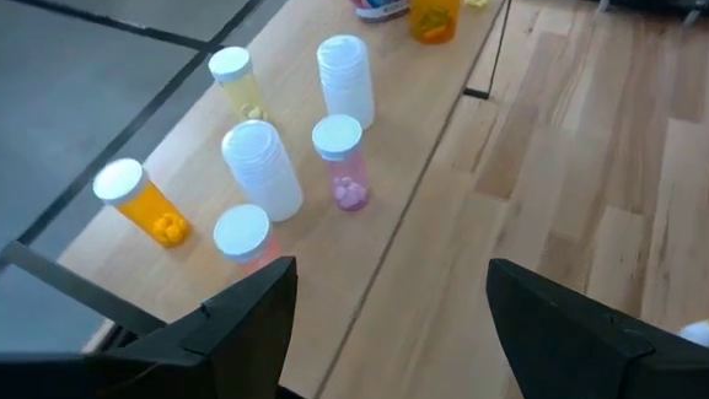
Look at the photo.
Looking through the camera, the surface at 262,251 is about 18 cm away.
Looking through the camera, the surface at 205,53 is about 202 cm away.
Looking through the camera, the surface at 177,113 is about 180 cm away.
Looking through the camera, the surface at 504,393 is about 31 cm away.
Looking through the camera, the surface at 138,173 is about 22 cm away.
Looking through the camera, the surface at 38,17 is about 240 cm away.
